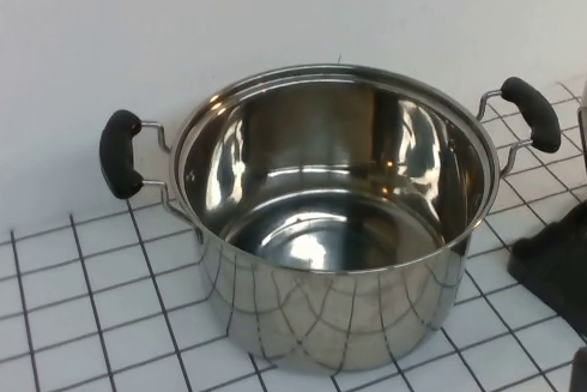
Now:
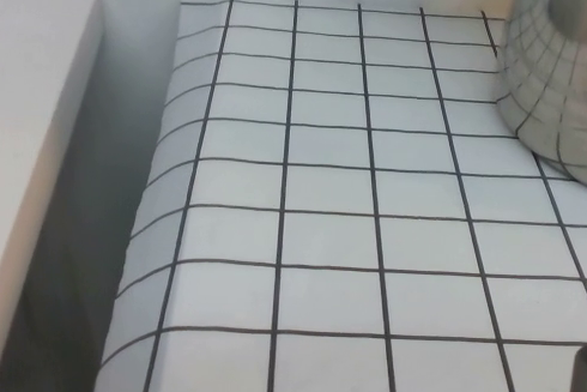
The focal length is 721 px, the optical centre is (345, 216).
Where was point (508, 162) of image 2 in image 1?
[228, 365]
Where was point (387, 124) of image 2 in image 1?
[123, 361]
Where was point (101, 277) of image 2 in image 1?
out of view
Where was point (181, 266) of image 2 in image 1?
out of view
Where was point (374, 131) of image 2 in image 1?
[114, 374]
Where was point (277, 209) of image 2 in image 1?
out of view
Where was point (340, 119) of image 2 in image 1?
[82, 372]
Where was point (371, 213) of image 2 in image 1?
out of view
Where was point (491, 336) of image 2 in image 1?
out of view
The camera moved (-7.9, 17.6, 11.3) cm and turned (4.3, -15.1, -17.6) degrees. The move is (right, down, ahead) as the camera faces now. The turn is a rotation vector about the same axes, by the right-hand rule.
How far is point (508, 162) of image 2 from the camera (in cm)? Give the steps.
Same point in image 1: (228, 365)
Lens distortion: small
With the camera's turn undone = (228, 365) rotated by (-4.3, 15.1, 17.6) degrees = (368, 405)
Parallax in y = 405 - 162 = 243 px
Pixels from centre = 405 - 216 = 189 px
Depth = (focal length * move down - pixels from centre * move ahead) / parallax = (721 * 17.6 - 189 * 11.3) / 243 = (12689.6 - 2135.7) / 243 = 10553.9 / 243 = 43.4 cm
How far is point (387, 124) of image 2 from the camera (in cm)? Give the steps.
Same point in image 1: (123, 361)
Lens distortion: small
With the camera's turn undone = (123, 361) rotated by (-4.3, 15.1, 17.6) degrees = (275, 365)
Parallax in y = 365 - 124 = 241 px
Pixels from centre = 365 - 216 = 149 px
Depth = (focal length * move down - pixels from centre * move ahead) / parallax = (721 * 17.6 - 149 * 11.3) / 241 = (12689.6 - 1683.7) / 241 = 11005.9 / 241 = 45.7 cm
